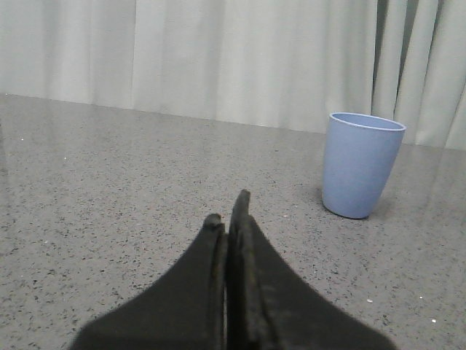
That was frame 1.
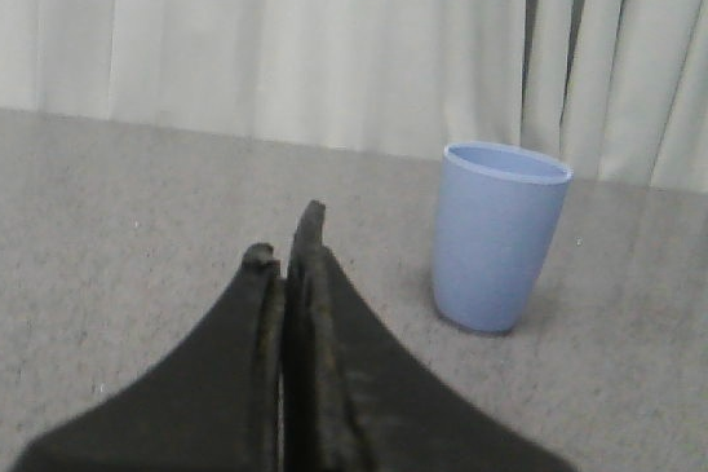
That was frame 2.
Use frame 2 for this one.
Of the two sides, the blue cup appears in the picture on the right.
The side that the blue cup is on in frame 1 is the right.
